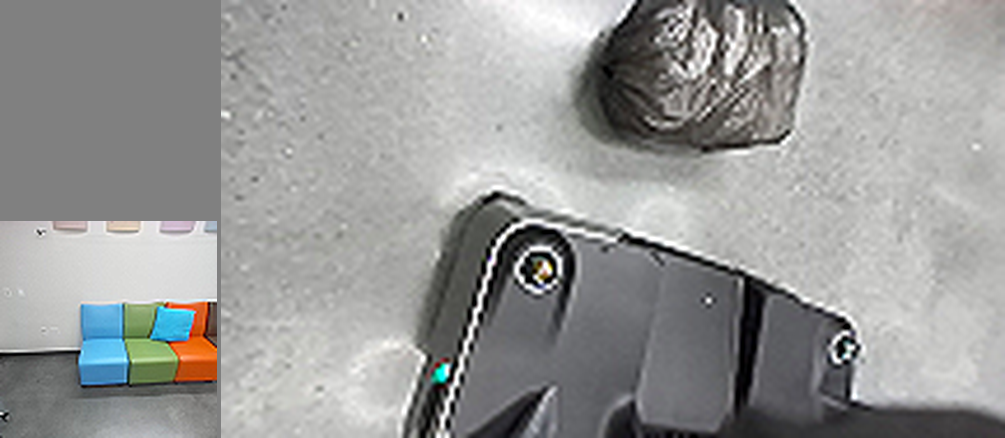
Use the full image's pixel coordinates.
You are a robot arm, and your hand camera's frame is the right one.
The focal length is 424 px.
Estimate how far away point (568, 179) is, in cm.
81.1
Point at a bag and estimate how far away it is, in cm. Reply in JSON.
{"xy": [699, 76], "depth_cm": 64.6}
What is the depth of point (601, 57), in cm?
82.3
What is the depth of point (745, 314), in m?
0.679
